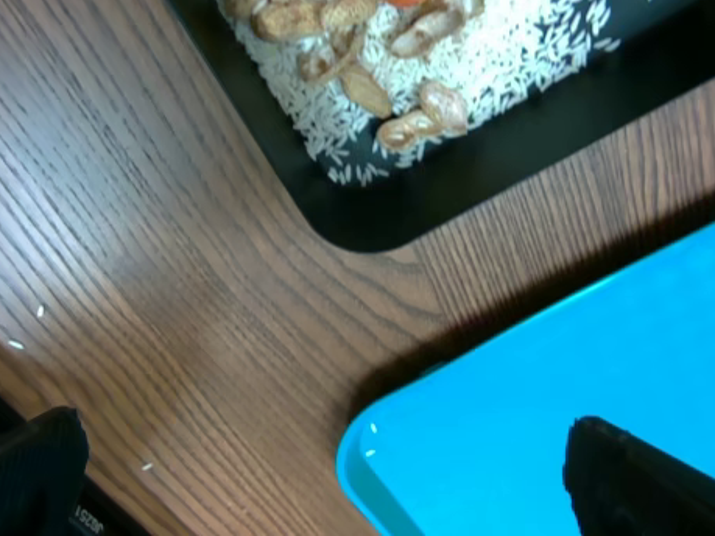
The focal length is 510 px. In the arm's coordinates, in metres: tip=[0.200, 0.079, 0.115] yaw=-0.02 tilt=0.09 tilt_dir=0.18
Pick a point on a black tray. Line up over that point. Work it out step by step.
Black tray: at (690, 42)
Where the gripper would land: (299, 212)
Gap right in the picture: about 0.132 m
Gap up in the picture: about 0.066 m
Picture right, in the arm's axes = (cos(yaw), sin(yaw)) = (cos(-0.02), sin(-0.02)) = (1.000, -0.020)
Picture up, in the arm's axes = (-sin(yaw), cos(yaw)) = (0.020, 1.000)
Move = gap right * picture right + gap up * picture up = 0.132 * (1.000, -0.020) + 0.066 * (0.020, 1.000) = (0.133, 0.063) m
New position = tip + move = (0.200, 0.079) + (0.133, 0.063) = (0.333, 0.142) m
Length of the move = sqrt(0.133^2 + 0.063^2) = 0.147 m
Lined up before moving (within 0.02 m)? 0.147 >= 0.02, so no
